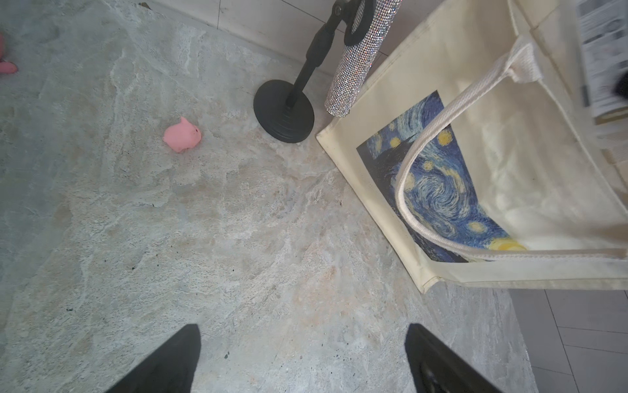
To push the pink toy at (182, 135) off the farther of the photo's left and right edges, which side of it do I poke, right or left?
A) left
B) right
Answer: A
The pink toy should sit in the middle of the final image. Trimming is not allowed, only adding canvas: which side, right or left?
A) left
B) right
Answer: A
